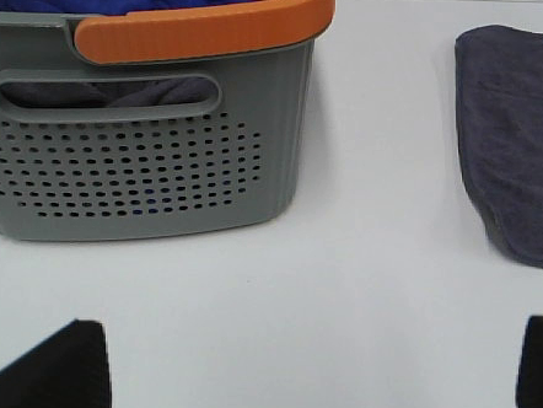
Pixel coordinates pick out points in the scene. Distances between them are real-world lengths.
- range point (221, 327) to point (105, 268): 9.7 cm
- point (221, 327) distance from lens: 41.3 cm
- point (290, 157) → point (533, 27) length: 42.0 cm
